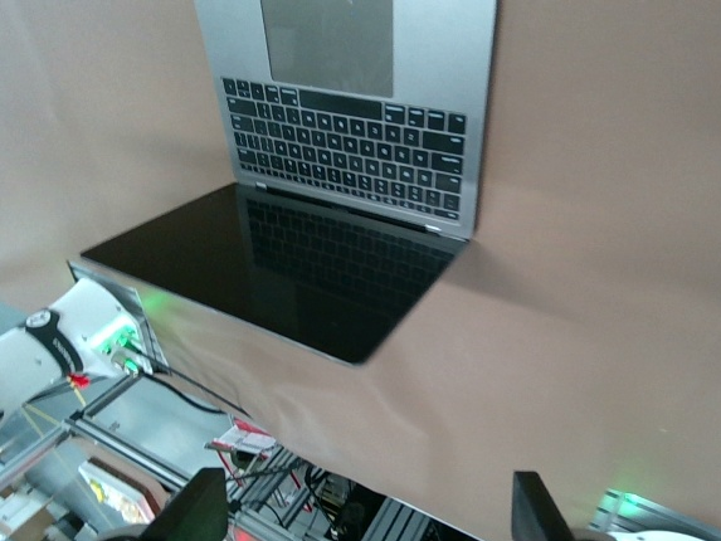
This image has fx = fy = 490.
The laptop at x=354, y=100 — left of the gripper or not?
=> yes
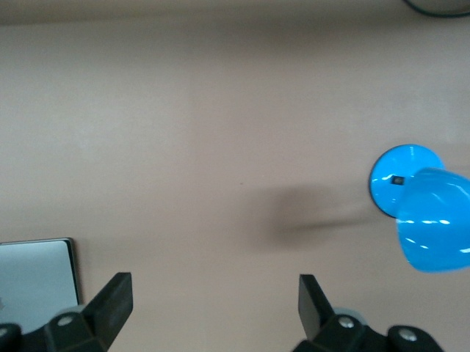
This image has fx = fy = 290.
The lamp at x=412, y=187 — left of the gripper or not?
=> no
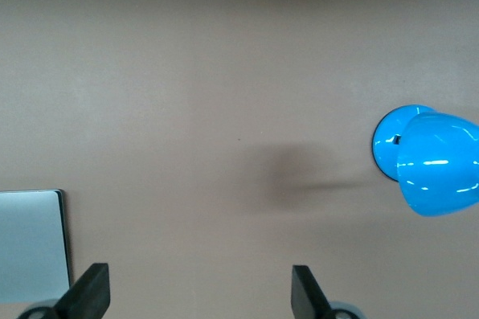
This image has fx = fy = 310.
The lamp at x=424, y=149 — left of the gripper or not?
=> no
